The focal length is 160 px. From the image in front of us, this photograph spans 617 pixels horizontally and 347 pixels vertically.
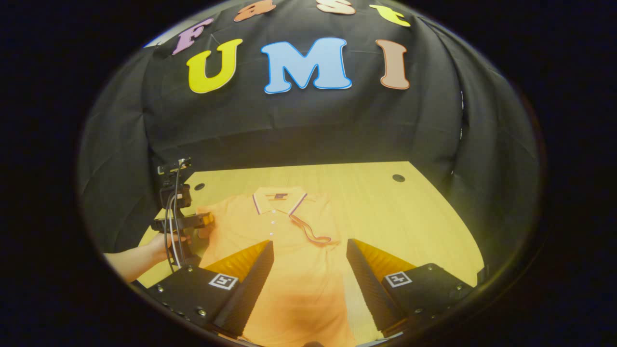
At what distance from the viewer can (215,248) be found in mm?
315

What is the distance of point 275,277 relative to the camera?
272mm

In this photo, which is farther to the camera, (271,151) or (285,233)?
(271,151)

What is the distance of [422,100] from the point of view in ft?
1.454

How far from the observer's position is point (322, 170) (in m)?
0.623

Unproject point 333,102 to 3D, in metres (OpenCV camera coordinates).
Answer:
(0.099, -0.354, 0.518)

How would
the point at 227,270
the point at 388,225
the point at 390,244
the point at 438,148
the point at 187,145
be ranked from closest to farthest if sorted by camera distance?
the point at 227,270 < the point at 390,244 < the point at 388,225 < the point at 438,148 < the point at 187,145

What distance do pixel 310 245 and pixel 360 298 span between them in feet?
0.614

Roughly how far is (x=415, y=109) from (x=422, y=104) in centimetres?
5.6

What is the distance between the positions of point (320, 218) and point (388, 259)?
30.7 cm

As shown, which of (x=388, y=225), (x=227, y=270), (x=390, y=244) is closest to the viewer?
(x=227, y=270)

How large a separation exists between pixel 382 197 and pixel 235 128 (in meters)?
0.650

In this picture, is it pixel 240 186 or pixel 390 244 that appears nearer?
pixel 390 244

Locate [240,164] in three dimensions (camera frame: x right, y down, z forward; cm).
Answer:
(-31.6, -10.6, 68.5)

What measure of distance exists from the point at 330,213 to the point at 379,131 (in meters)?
0.446

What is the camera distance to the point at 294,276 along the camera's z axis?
27.5cm

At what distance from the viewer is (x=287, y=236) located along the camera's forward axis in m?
0.365

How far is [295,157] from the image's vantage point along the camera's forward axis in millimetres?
664

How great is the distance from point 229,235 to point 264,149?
0.431 m

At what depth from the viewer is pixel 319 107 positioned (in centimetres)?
53.4

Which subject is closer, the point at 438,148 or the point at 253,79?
the point at 253,79

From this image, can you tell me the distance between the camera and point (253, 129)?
1.944 ft

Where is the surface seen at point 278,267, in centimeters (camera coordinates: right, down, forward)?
(-6.4, 20.6, 29.4)
